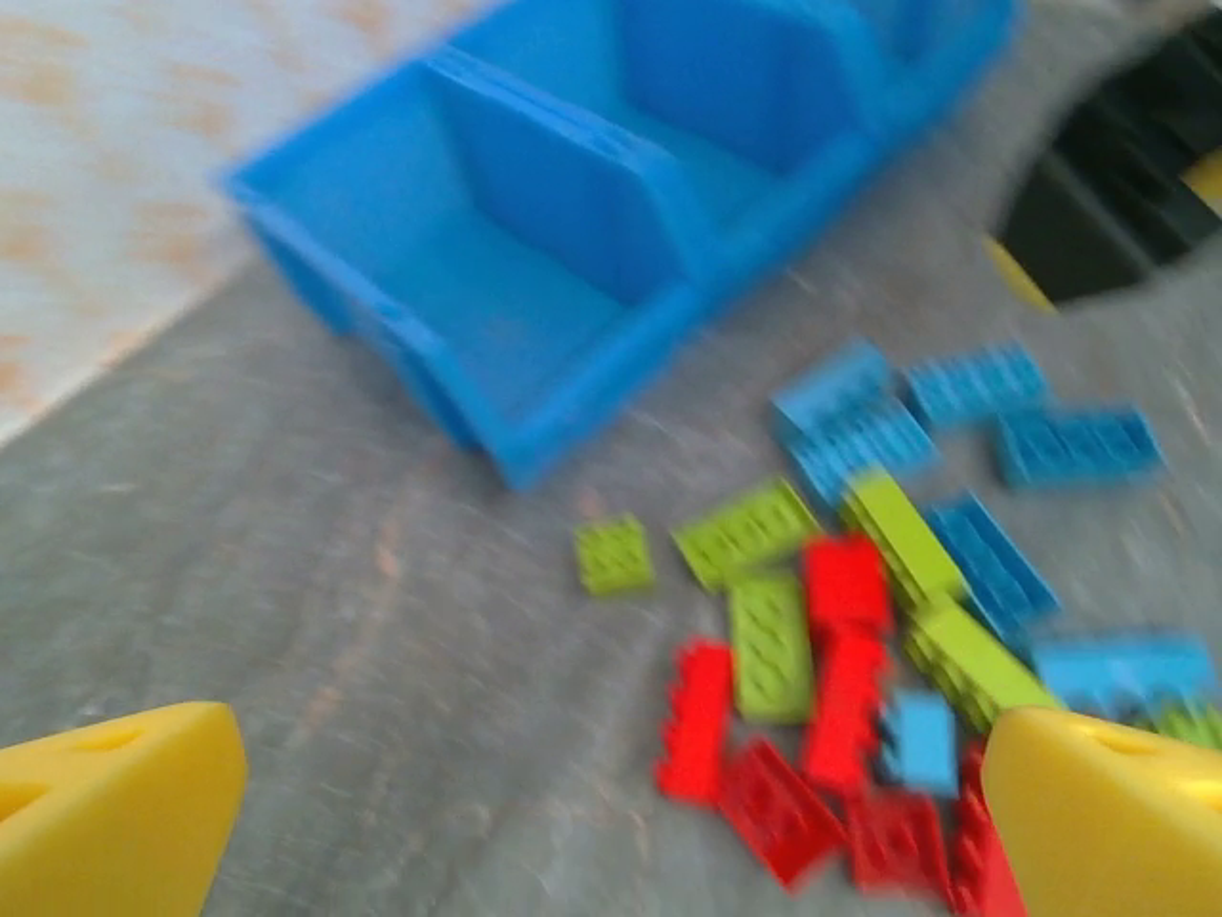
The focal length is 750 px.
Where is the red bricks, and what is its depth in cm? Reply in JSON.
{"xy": [764, 765], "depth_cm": 30.3}
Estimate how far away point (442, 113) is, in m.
0.476
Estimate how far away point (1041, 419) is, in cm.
37.4
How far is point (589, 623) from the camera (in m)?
0.367
